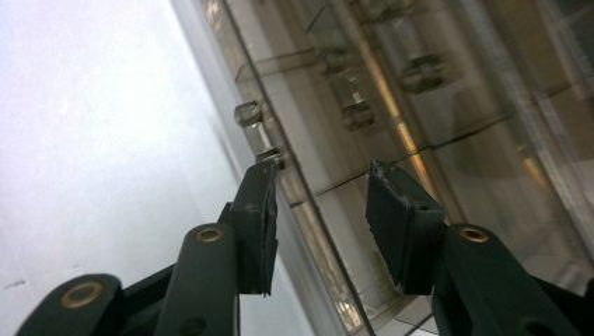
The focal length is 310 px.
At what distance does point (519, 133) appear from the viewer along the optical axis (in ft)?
0.27

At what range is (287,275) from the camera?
152 mm

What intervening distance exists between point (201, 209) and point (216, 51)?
0.09 meters

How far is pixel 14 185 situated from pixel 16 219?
0.01 meters

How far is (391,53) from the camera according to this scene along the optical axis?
10.5cm

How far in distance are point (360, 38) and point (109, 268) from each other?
0.14m

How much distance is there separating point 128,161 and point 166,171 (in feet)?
0.06

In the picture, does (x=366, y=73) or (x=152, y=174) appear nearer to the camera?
(x=366, y=73)

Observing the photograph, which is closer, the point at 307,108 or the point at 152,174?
the point at 152,174

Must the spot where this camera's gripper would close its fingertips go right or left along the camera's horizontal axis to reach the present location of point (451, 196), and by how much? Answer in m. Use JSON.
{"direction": "right", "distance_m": 0.042}

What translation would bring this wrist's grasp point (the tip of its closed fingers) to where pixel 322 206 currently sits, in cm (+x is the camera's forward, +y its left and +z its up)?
(5.1, -0.5, -1.4)

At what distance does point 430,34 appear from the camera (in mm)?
94

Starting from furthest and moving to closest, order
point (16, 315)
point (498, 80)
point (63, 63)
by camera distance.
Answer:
1. point (63, 63)
2. point (16, 315)
3. point (498, 80)

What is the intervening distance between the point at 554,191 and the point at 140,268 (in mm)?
149

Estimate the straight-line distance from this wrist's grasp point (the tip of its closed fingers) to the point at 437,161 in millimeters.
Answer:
42

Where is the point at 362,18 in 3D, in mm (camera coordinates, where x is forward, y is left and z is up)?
(112, -24, 55)

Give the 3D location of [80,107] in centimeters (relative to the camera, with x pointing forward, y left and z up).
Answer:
(13.6, 9.7, 2.7)

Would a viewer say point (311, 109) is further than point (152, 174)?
Yes

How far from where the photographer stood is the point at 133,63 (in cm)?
14.9

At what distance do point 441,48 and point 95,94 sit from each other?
145mm

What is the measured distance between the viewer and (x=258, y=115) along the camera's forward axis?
0.503ft

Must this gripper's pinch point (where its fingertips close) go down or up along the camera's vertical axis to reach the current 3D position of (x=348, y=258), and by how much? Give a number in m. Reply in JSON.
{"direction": "down", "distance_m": 0.042}

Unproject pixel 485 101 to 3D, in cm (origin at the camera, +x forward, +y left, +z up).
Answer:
(8.7, -5.4, 1.9)

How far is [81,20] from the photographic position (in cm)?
14.4

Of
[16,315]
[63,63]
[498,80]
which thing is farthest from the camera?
[63,63]

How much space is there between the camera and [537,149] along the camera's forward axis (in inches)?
3.17

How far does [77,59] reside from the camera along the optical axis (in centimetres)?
14.0
